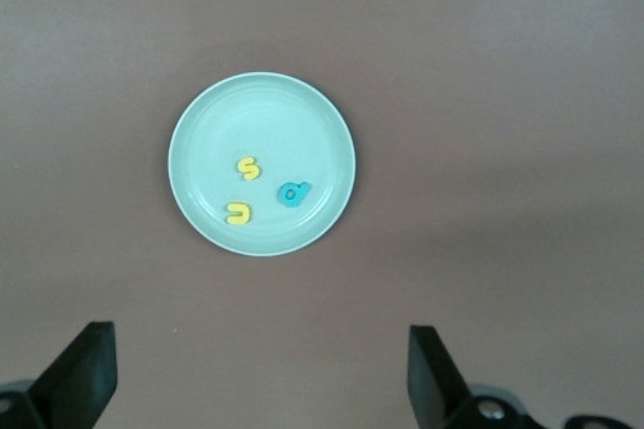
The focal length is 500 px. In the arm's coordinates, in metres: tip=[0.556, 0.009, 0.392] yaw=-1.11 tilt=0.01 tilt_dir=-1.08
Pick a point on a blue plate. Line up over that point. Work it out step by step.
Blue plate: pixel (260, 160)
Going straight down, the gripper lands at: (281, 168)
Error right in the image ≈ -0.023 m
Error up in the image ≈ 0.009 m
Image right, in the arm's axes = (cos(yaw), sin(yaw)) = (cos(-1.11), sin(-1.11)) = (0.445, -0.896)
Image up, in the arm's axes = (-sin(yaw), cos(yaw)) = (0.896, 0.445)
Move = error right × image right + error up × image up = -0.023 × (0.445, -0.896) + 0.009 × (0.896, 0.445) = (-0.002, 0.025) m
Goal = tip + move = (0.556, 0.009) + (-0.002, 0.025) = (0.554, 0.034) m
Length of the move = √((-0.002)² + 0.025²) = 0.025 m
Already lined up (within 0.02 m)? 0.025 ≥ 0.02, so no
